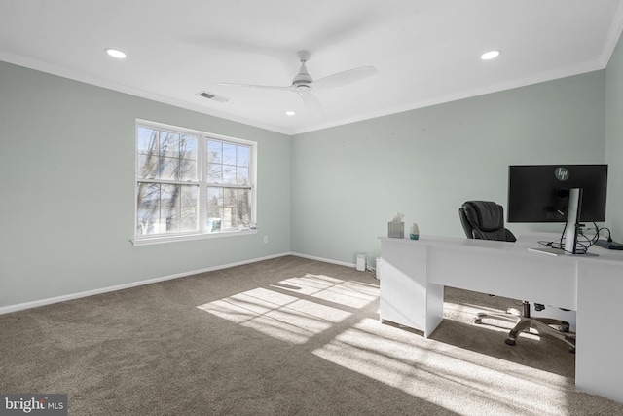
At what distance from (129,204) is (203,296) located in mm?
1601

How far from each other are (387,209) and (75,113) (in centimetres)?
428

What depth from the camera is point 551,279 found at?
1854mm

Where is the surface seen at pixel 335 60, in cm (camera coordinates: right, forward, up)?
(24, 292, 151)

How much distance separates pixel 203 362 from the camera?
2.02m

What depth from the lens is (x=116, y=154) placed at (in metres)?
3.61

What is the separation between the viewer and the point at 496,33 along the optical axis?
8.13 ft

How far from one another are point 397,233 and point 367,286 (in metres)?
1.41

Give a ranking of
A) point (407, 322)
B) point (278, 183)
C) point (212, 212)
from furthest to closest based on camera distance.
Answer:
1. point (278, 183)
2. point (212, 212)
3. point (407, 322)

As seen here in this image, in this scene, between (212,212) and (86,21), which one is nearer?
(86,21)

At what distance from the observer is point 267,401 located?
64.1 inches

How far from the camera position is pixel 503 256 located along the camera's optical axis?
2029 mm

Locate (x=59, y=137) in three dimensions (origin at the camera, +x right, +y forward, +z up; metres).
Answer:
(-2.81, 3.17, 0.78)

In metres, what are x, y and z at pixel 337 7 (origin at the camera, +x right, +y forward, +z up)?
(0.19, 2.13, 1.50)

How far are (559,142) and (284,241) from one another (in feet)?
14.6

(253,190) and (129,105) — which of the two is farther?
(253,190)

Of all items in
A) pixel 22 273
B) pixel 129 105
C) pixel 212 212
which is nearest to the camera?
pixel 22 273

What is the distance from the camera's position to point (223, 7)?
214 centimetres

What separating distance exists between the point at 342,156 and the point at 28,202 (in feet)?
13.7

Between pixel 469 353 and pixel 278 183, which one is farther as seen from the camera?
pixel 278 183

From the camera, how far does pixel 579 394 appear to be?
5.57 feet

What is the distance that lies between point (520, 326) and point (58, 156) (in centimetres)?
487

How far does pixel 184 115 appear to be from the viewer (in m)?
4.25
